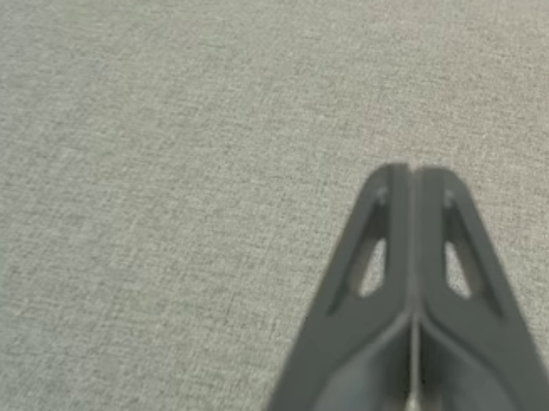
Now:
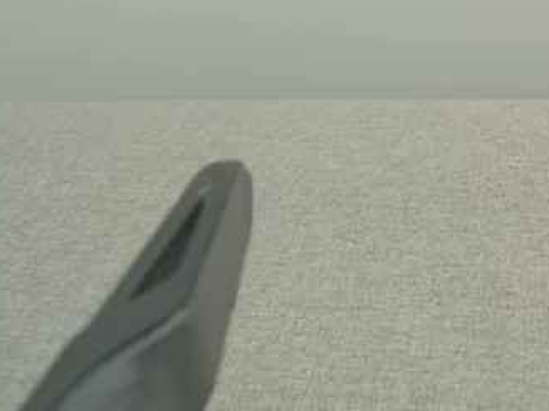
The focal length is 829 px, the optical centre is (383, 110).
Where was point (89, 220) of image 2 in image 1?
[44, 55]
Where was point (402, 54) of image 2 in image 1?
out of view
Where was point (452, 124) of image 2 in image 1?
[436, 8]
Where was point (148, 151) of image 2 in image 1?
out of view
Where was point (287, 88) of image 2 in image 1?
out of view
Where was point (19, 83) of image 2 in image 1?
out of view
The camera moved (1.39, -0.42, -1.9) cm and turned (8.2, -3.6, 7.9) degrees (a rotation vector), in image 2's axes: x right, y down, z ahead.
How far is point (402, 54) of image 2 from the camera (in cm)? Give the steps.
Same point in image 1: out of view, so can't triangulate
Depth: about 69.4 cm
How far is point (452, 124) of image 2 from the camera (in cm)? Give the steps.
Same point in image 1: (436, 8)
Lens distortion: small
Corrected for the turn = (436, 8) rotated by (-8.2, 3.6, -7.9) degrees = (482, 117)
Shift in x = 482 - 452 = 30 px
Pixels from centre = 482 - 383 = 99 px
Depth = (focal length * move right - pixels from centre * move ahead) / shift = (829 * 1.39 - 99 * (-1.9)) / 30 = (1152.31 - (-188.1)) / 30 = 1340.41 / 30 = 44.7 cm
